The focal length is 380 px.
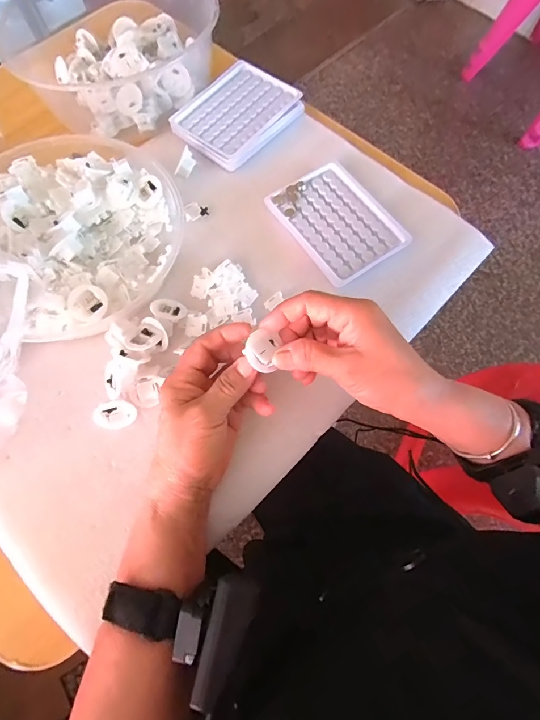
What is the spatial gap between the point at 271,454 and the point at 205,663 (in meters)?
0.148

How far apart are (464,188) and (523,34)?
3.068 feet

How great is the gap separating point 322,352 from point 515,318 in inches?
46.01

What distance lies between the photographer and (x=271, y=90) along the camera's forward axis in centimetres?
44.6

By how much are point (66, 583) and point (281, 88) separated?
1.777 ft

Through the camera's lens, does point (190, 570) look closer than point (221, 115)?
Yes

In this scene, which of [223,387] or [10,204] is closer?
[223,387]

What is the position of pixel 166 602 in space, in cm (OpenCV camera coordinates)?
(-6.8, 15.9, 24.7)

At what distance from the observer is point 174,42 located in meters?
0.454

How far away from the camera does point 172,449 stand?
267 millimetres

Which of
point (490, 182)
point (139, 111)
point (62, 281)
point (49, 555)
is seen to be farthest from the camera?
point (490, 182)

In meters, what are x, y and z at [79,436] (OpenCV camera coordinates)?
(-0.166, 0.067, 0.327)

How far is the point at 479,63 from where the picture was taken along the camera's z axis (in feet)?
5.060

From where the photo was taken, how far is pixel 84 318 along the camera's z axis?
330 millimetres

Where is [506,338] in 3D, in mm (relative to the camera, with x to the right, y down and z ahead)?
(720, -67, 1148)

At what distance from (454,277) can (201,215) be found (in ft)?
0.892

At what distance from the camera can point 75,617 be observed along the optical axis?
0.901 feet

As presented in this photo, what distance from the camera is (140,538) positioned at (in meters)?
0.260

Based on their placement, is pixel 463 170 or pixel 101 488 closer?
pixel 101 488

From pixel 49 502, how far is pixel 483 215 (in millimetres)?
1496

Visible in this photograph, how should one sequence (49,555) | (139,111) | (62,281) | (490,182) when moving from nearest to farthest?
(49,555)
(62,281)
(139,111)
(490,182)

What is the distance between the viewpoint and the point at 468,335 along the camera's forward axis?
3.767ft

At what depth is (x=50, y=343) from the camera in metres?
0.328
